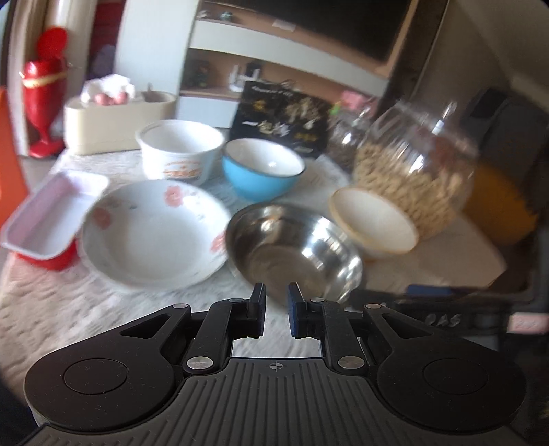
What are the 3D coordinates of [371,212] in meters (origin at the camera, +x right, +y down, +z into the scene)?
(0.172, -0.025, 0.434)

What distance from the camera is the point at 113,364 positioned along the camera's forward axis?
0.051 meters

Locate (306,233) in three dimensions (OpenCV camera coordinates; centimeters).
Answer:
(4.3, 1.0, 35.2)

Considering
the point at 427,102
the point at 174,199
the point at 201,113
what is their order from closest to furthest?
the point at 174,199, the point at 201,113, the point at 427,102

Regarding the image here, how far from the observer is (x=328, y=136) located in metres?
0.638

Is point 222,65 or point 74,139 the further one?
point 222,65

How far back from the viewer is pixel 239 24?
1359 mm

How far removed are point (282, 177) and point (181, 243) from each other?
176 millimetres

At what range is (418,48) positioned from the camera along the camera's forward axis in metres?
1.797

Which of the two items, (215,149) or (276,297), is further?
(215,149)

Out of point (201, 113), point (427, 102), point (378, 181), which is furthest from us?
point (427, 102)

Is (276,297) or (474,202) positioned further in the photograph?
(474,202)

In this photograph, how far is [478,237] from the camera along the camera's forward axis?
26.73 inches

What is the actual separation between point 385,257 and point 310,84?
2.170m

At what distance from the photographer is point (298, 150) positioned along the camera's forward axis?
24.59 inches

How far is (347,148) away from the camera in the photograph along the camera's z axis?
621mm

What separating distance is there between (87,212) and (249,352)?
24.8cm

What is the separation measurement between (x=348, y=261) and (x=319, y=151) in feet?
1.345

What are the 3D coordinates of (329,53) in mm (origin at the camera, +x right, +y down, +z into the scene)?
(432, -1363, 1657)

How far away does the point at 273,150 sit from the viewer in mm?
470

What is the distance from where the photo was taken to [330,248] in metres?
0.344

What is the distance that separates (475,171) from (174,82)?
65.42 inches

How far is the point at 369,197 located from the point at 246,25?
170.9cm
